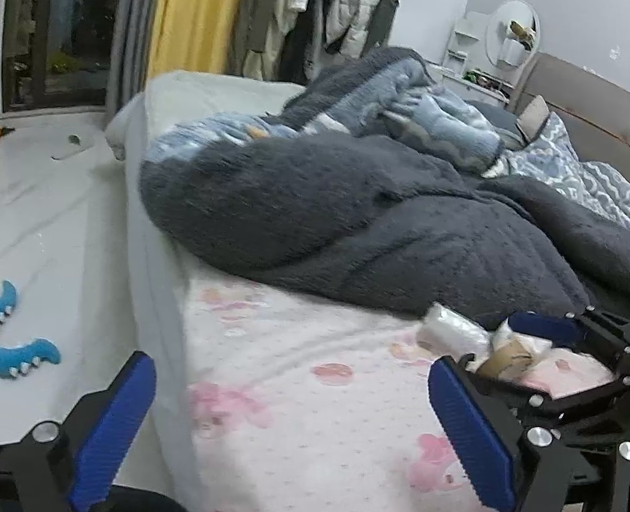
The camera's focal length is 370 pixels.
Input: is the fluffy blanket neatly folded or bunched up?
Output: bunched up
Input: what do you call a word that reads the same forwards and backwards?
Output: it's called a palindrome, like 'level'.
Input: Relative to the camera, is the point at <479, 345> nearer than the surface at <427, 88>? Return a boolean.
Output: true
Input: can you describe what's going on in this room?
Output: it's a bedroom with an unmade bed, with a fluffy grey blanket and patterned blue bedding heaped over a pale sheet with pink prints. clothes hang at the back near a yellow curtain, and a couple of blue curved things lie on the light floor to the left. gripper fingers with blue pads show at the bottom of the view.
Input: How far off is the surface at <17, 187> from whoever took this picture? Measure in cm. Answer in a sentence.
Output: It's roughly 105.0 centimeters from the lens.
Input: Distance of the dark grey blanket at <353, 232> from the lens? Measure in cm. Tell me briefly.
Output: Around 32.0 centimeters.
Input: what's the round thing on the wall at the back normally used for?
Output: looking at your reflection
